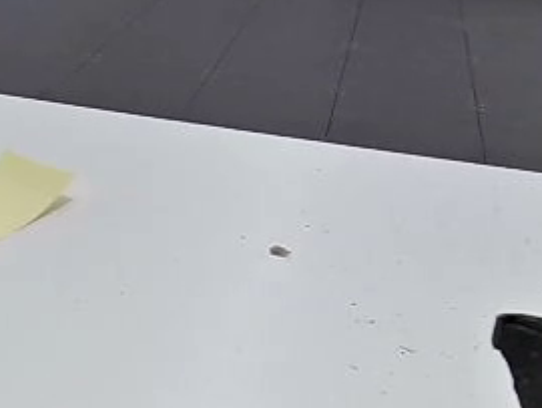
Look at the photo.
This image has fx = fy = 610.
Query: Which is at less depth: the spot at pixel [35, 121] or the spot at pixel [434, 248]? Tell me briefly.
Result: Going with the spot at pixel [434, 248].
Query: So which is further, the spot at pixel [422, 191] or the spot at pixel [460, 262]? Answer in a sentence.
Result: It would be the spot at pixel [422, 191].
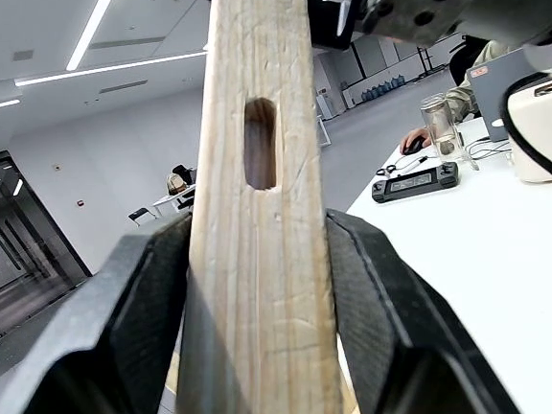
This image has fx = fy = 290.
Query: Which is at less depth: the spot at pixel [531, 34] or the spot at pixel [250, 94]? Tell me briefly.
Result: Going with the spot at pixel [250, 94].
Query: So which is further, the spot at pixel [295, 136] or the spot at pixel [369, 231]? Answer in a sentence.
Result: It would be the spot at pixel [295, 136].
